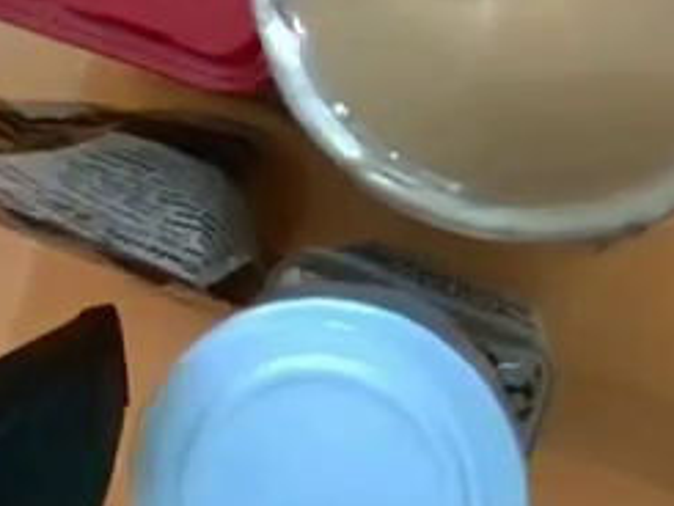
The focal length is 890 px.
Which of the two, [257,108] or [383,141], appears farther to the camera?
[257,108]

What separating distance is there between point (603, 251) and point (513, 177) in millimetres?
116

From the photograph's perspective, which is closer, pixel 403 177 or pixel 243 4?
pixel 403 177

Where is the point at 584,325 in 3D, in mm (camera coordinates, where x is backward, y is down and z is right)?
(-198, 16, 55)

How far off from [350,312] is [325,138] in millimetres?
19

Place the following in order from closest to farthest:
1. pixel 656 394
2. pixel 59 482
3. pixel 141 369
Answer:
pixel 59 482, pixel 656 394, pixel 141 369

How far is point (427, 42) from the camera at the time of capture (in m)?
0.091

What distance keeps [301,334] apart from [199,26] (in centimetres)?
5.1

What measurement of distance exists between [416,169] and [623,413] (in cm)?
12.6

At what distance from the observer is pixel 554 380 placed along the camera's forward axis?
19.9cm

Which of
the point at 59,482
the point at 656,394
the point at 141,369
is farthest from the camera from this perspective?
the point at 141,369

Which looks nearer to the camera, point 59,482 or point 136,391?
point 59,482

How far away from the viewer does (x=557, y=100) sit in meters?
0.087

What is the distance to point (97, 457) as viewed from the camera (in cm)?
9.8

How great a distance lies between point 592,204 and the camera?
86 mm

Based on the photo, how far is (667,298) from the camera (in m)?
0.194

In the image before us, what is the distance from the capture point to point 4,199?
119 millimetres

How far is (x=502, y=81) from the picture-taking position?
8.9 centimetres

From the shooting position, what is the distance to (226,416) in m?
0.099

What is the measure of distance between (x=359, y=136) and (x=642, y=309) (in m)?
0.124

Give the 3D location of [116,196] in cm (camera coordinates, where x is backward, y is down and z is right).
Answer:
(-13.4, -0.9, -3.3)

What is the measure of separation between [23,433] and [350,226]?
132mm

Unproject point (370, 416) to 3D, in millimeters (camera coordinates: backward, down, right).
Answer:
(-96, 17, 4)
